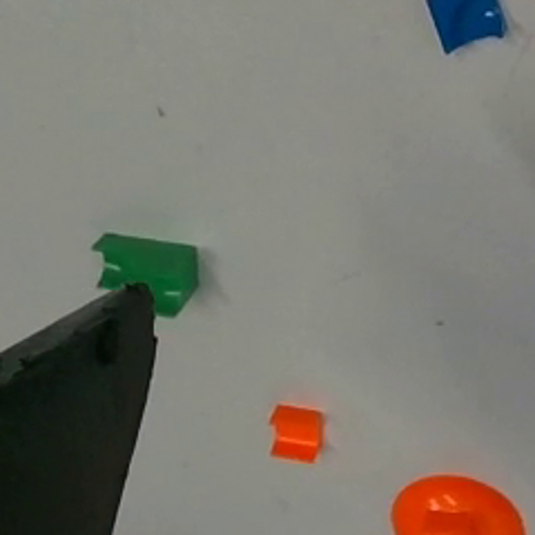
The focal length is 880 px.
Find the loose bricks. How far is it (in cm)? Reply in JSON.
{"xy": [462, 10], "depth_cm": 22.2}
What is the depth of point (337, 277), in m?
0.273
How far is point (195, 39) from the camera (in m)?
0.247
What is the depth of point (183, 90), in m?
0.255
